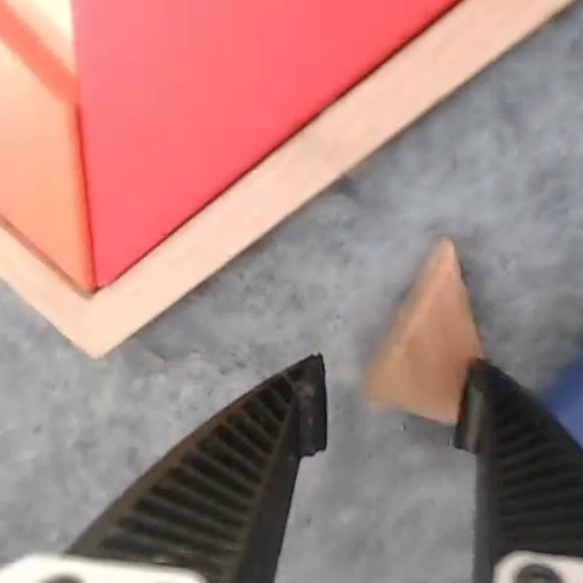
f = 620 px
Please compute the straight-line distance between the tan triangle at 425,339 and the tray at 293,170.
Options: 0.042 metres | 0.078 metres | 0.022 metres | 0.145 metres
0.042 metres
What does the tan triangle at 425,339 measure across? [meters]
0.018 metres.
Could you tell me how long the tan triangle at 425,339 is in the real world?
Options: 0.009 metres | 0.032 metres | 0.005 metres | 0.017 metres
0.032 metres
